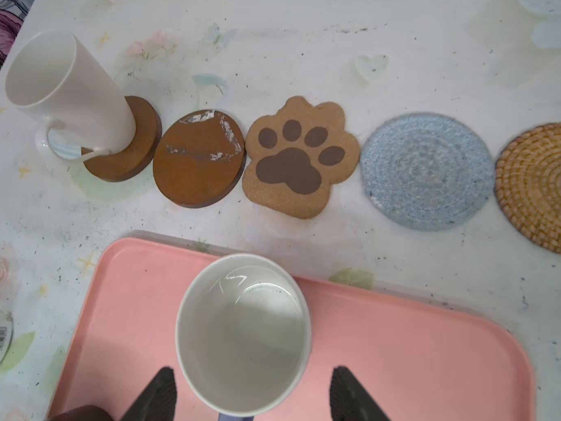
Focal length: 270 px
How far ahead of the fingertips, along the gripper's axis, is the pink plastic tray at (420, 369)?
0.080 metres.
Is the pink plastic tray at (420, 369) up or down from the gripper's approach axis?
Down.
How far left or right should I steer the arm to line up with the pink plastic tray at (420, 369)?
Right: 0.128 metres.
